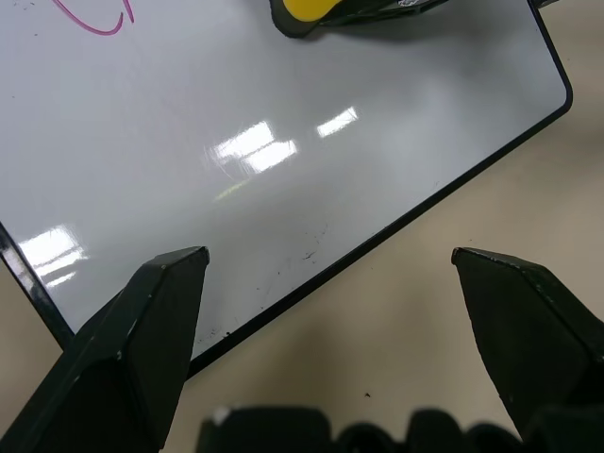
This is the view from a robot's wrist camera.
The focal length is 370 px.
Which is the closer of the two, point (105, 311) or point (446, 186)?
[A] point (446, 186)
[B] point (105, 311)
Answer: [B]
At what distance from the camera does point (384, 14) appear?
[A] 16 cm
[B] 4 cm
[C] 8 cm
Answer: [A]
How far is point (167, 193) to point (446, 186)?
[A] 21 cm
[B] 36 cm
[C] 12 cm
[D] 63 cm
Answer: [C]
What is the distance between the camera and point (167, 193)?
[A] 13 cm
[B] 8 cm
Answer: [A]
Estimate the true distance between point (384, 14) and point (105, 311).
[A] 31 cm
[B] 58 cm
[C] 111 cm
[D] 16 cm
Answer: [D]
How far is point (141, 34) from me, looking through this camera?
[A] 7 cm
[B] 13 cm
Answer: [B]
